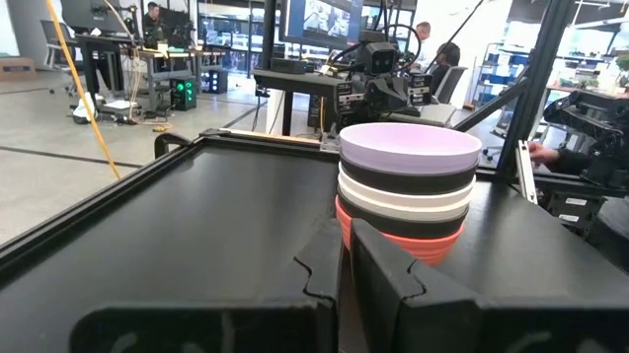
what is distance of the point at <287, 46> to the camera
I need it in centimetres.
135.1 cm
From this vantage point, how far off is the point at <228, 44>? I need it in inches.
208.6 in
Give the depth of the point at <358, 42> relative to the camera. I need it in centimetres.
62.6 cm
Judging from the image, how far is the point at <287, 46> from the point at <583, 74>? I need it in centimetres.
449.8 cm
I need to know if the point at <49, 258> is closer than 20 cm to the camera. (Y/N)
N
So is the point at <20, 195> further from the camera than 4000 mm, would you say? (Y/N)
N
